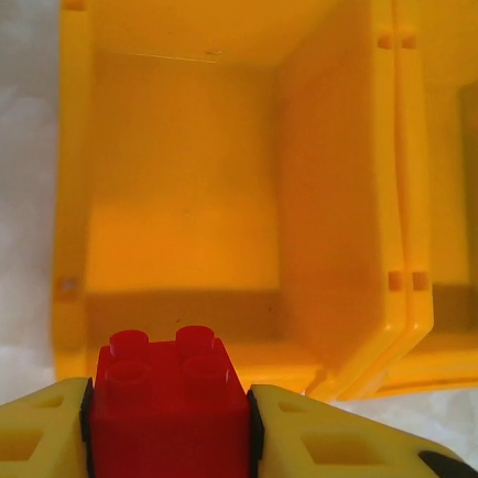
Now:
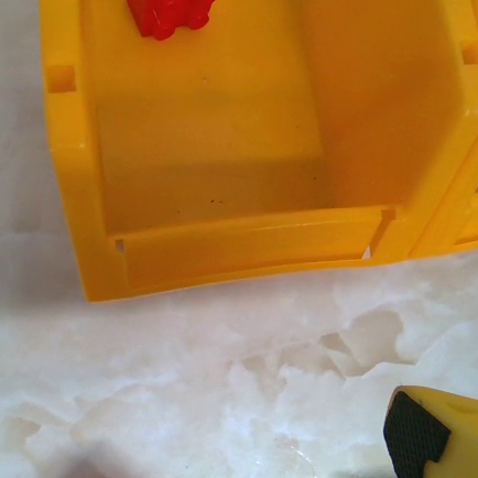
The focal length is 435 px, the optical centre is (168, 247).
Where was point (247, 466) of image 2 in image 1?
out of view
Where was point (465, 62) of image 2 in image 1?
[390, 288]
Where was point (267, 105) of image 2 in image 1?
[235, 242]
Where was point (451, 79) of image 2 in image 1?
[378, 298]
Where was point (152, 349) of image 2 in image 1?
hidden
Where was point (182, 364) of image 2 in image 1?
hidden
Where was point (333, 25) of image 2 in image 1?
[298, 192]
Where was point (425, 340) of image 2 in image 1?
hidden
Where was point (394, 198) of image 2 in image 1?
[329, 361]
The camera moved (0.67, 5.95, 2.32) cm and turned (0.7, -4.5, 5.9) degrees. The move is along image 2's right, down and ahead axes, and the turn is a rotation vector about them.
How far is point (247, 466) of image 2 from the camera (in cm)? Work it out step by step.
Match in image 1: out of view, so can't triangulate
Depth by eye ≈ 17.9 cm
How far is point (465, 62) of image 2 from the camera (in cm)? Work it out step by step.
Match in image 1: (390, 288)
Lens distortion: small
Corrected for the turn = (390, 288) rotated by (-0.7, 4.5, -5.9) degrees = (439, 269)
Shift in y = 269 − 62 = 207 px
Pixels from centre = 269 − 247 = 22 px
Depth = (focal length × move down − pixels from centre × move ahead) / shift = (435 × 5.95 − 22 × 2.32) / 207 = (2588.25 − 51.04) / 207 = 2537.21 / 207 = 12.3 cm
